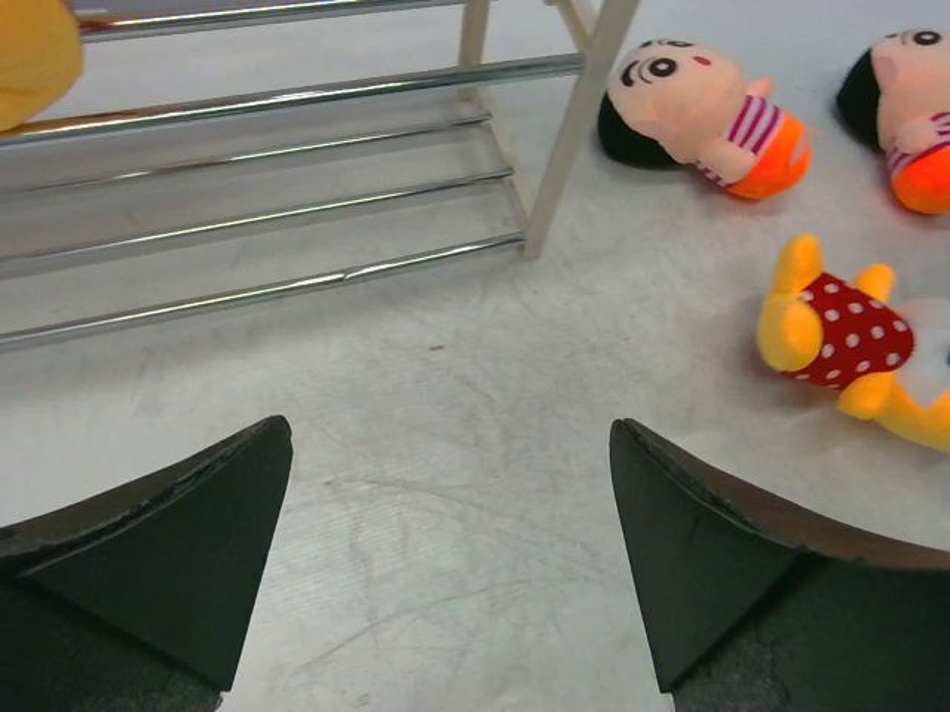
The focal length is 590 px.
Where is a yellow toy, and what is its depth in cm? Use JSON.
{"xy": [833, 334], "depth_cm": 37.1}
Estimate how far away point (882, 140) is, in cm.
53.1
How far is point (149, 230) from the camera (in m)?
0.44
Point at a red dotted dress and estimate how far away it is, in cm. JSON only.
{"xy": [866, 337], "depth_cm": 37.2}
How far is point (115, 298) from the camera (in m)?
0.42
